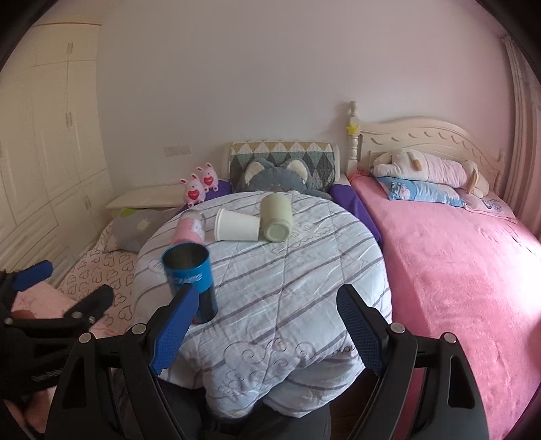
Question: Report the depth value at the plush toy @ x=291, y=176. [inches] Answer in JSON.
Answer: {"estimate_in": 44.3}

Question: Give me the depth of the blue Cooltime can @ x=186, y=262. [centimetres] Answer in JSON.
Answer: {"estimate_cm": 26.8}

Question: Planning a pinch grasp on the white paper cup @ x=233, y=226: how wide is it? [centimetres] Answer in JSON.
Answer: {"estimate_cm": 6.0}

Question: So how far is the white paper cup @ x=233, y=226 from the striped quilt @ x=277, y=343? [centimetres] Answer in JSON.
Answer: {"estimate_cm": 25.4}

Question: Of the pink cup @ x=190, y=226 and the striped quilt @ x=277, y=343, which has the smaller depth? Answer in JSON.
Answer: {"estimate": "striped quilt"}

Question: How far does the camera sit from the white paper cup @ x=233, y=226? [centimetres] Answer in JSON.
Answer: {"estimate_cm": 43.4}

